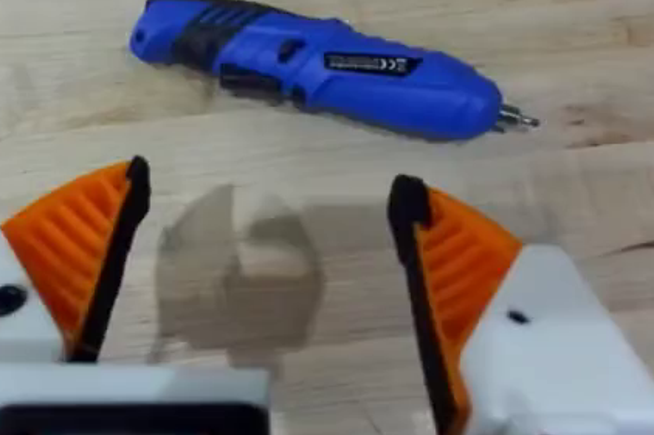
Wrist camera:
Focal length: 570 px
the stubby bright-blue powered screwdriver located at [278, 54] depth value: 304 millimeters.
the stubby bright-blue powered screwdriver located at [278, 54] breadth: 47 millimeters.
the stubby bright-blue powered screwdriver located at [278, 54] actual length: 221 millimeters.
